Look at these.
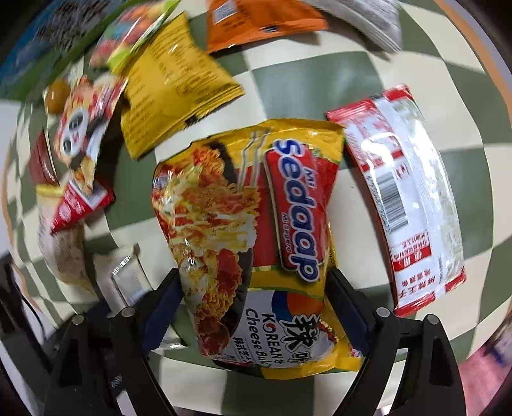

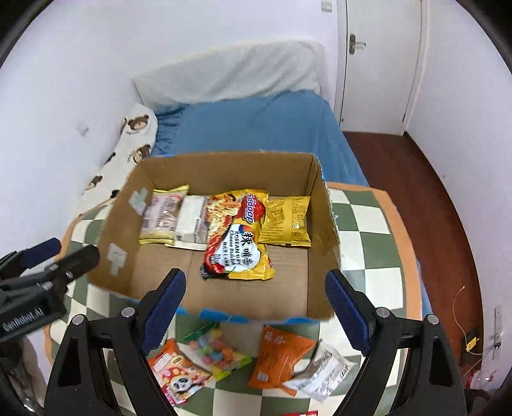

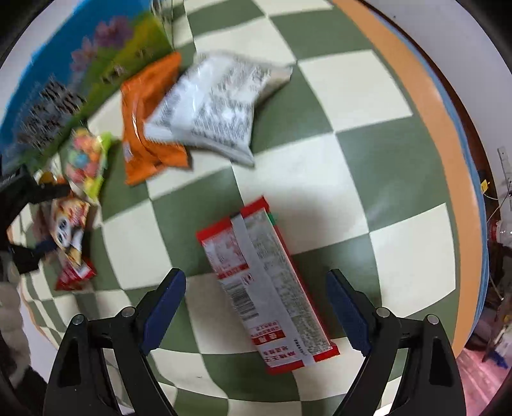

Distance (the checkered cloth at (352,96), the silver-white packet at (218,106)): 4.1 inches
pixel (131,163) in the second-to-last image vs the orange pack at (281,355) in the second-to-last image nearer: the orange pack at (281,355) in the second-to-last image
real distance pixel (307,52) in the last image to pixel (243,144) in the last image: 4.5 inches
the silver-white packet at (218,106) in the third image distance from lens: 4.9 inches
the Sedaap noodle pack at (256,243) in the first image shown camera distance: 3.1 inches
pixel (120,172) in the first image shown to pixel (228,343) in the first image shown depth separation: 2.0 inches
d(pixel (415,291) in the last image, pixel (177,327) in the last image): 8.4 inches
